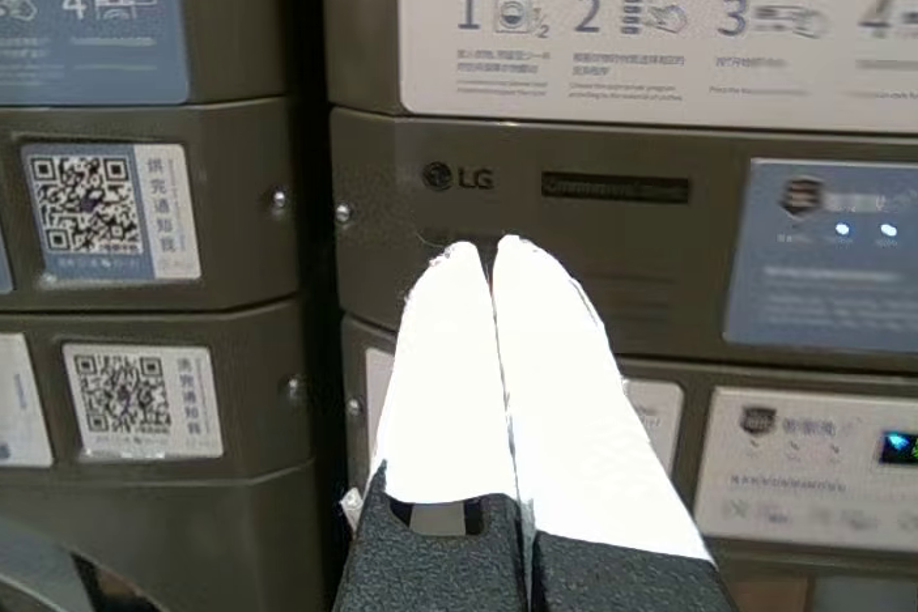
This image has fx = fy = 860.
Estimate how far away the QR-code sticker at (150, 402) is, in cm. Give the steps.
Actual size ≈ 9.6 cm
Edge pixels: (75, 402), (215, 402)
Apparent size = 215 - 75 = 140 px
Depth = focal length · actual size / apparent size = 860 · 9.6 / 140 = 59.0 cm
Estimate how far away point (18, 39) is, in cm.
47.2
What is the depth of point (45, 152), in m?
0.503
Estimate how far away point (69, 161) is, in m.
0.506
